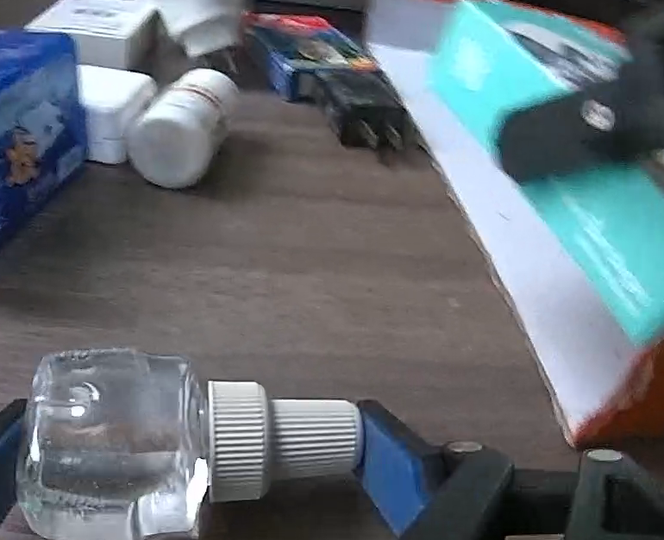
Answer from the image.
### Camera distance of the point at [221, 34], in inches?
Approximately 12.6 inches.

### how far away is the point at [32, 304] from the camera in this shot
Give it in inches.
Approximately 7.3 inches.

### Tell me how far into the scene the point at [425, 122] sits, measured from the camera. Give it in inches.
Approximately 13.4 inches.

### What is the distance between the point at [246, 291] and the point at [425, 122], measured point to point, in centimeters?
Approximately 17.4 centimeters.

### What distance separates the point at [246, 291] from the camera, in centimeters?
Approximately 21.2 centimeters.

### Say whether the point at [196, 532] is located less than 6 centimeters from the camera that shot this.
No.

